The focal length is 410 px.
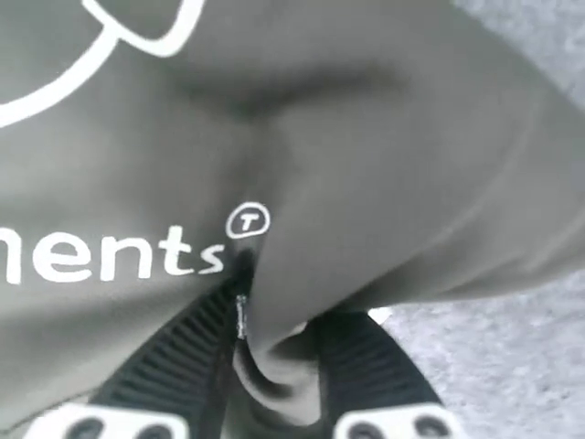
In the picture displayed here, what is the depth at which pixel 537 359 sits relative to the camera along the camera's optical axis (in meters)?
0.145

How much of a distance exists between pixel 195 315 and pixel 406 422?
2.24 inches

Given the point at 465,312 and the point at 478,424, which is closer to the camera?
the point at 465,312

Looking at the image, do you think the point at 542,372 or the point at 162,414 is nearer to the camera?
the point at 162,414

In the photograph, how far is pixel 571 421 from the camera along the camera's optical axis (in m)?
0.170

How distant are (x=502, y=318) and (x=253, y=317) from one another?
0.257ft

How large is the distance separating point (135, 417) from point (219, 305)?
0.041m

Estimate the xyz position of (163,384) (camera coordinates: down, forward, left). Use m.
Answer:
(0.034, 0.085, 0.028)

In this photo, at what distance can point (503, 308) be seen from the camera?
0.127 metres

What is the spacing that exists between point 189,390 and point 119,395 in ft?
0.044

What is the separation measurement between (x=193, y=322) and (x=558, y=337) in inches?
4.73

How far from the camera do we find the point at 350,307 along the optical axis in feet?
0.405

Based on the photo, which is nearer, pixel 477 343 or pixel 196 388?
pixel 196 388

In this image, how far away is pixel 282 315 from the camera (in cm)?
12.1

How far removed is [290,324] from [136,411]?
51 millimetres

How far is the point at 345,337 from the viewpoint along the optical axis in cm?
10.3

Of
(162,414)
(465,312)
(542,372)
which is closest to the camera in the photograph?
(162,414)

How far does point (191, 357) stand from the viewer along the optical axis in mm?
93

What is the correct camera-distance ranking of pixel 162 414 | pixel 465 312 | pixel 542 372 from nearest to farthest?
1. pixel 162 414
2. pixel 465 312
3. pixel 542 372

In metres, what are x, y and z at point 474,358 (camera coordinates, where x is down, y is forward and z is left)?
(0.048, 0.143, -0.060)

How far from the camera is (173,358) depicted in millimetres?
92

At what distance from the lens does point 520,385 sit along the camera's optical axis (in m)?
0.154

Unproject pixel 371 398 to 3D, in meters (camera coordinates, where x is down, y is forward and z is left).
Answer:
(0.036, 0.084, -0.014)
